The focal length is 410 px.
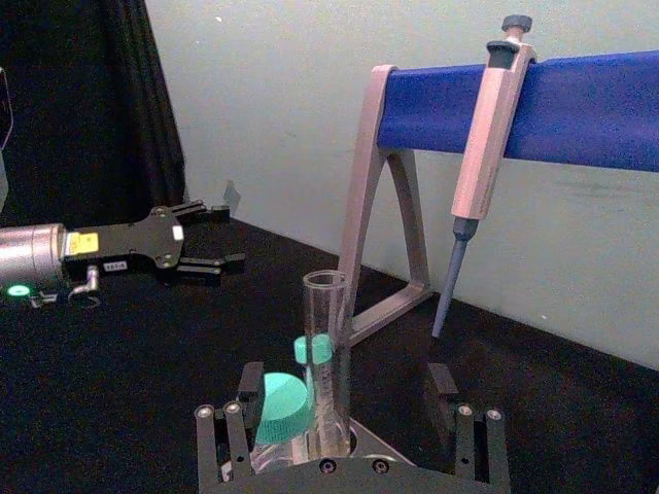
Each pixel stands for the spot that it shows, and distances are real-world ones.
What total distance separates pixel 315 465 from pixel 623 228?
0.384m

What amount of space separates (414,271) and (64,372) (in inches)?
15.76

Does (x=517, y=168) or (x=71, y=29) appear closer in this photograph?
(x=517, y=168)

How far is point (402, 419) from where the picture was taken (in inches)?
13.17

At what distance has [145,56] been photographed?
877 millimetres

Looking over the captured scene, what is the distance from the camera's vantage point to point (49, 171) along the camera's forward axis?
0.835 m

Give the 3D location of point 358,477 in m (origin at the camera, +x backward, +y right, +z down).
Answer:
(-0.097, 0.008, 0.055)

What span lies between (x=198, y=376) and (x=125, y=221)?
707mm

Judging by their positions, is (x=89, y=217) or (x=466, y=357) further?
(x=89, y=217)

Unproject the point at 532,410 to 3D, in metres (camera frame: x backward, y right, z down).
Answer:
(-0.335, 0.171, 0.136)

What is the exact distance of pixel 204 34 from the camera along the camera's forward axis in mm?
748

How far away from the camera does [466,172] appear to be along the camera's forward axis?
284mm

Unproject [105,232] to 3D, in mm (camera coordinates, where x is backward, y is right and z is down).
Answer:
(-363, -200, -14)

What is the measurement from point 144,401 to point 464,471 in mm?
330

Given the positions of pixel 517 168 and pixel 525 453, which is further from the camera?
pixel 517 168

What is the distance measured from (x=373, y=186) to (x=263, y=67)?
385 mm

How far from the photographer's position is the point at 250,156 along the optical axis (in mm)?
768

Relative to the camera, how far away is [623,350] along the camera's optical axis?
15.51 inches

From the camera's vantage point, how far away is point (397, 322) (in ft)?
1.536

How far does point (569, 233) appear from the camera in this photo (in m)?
0.397

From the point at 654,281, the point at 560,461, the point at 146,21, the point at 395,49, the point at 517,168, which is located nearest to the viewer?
the point at 560,461

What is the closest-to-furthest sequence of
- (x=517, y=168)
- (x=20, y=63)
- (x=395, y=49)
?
(x=517, y=168) → (x=395, y=49) → (x=20, y=63)

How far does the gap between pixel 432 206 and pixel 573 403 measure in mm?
258
